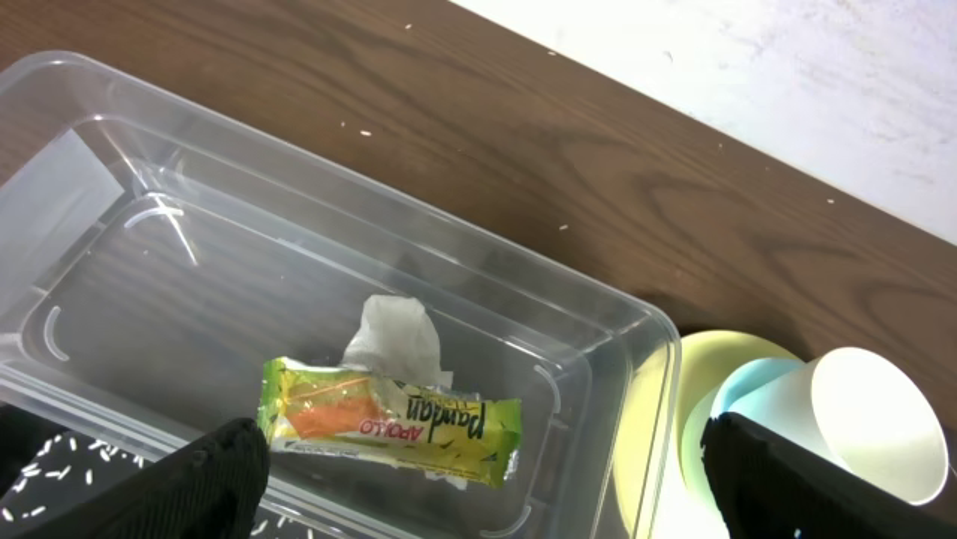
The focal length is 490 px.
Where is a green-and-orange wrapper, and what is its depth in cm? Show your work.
Location: (344, 412)
Opposite edges: (261, 401), (519, 442)
Span in pixels = sqrt((519 - 261)^2 + (442 - 401)^2) = 261 px
True span ≈ 13.2 cm
Distance = focal length * true span / span in pixels = 490 * 13.2 / 261 = 24.8 cm
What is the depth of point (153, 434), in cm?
24.4
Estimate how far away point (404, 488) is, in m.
0.264
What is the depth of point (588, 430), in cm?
28.2
